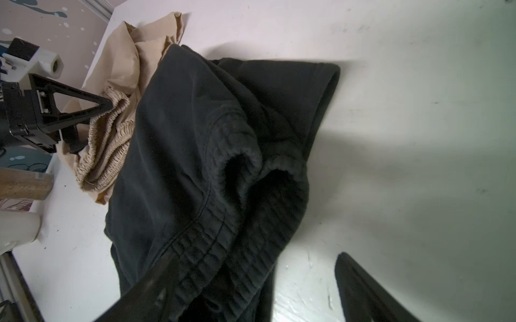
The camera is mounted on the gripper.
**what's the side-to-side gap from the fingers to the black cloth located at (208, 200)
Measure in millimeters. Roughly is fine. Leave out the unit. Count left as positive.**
+41

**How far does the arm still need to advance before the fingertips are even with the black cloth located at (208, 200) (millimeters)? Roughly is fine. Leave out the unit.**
67

